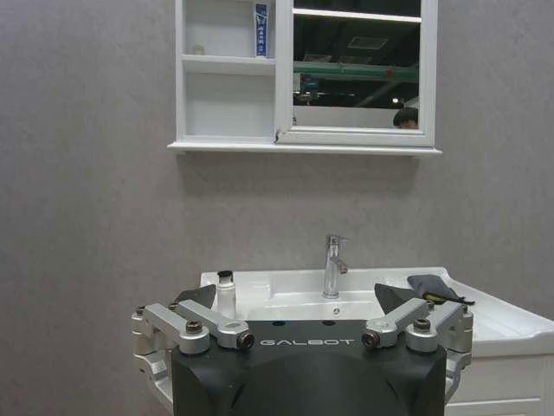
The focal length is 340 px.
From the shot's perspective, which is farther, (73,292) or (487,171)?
(487,171)

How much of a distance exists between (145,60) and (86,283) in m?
0.692

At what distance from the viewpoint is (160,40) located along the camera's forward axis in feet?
3.295

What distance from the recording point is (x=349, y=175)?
109.5cm

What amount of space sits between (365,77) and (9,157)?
1062 millimetres

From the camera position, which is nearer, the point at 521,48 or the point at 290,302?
the point at 290,302

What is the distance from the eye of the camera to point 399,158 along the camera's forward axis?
1.112m

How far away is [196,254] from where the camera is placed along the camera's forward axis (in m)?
1.053

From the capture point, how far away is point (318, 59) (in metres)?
0.974

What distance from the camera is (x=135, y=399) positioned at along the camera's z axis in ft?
3.482

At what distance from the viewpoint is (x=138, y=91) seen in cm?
100.7

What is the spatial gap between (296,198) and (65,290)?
0.753 m

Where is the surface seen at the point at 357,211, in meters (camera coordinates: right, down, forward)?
(0.257, -0.007, 1.106)

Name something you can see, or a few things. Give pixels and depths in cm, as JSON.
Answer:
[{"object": "dark folded towel", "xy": [430, 286], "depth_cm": 99.3}, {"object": "shampoo", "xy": [226, 295], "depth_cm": 71.7}, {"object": "facial cleanser", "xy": [260, 16], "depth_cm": 98.4}]

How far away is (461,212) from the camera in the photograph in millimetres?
1150

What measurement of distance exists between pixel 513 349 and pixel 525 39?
1040 mm

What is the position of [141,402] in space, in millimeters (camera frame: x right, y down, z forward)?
(-431, 595, 1064)

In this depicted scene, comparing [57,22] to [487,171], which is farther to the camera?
[487,171]
